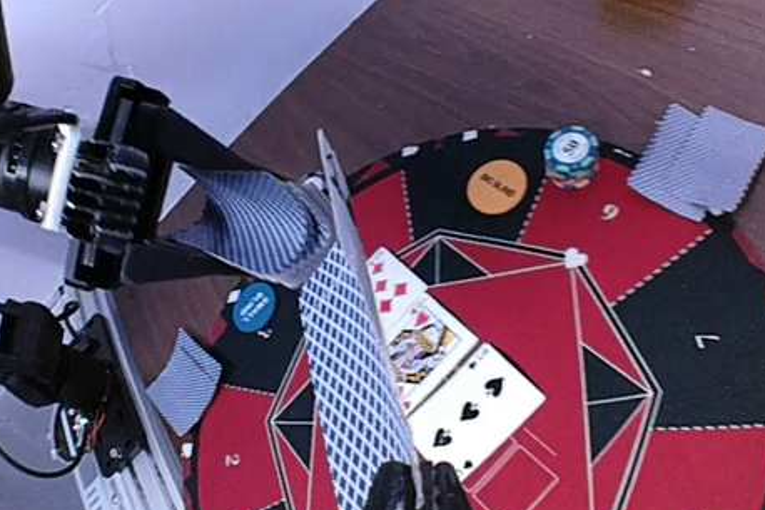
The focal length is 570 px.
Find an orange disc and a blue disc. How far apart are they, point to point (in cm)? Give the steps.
Orange disc: at (495, 186), depth: about 44.6 cm
Blue disc: at (254, 310), depth: about 48.6 cm
Offset in the image plane: about 23.4 cm
Depth offset = 48.6 - 44.6 = 4.0 cm
Straight-line distance = sqrt(offset in the image plane^2 + depth offset^2) = sqrt(23.4^2 + 4.0^2) = 23.7 cm
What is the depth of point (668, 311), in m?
0.335
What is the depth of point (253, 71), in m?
0.697
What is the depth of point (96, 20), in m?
0.556
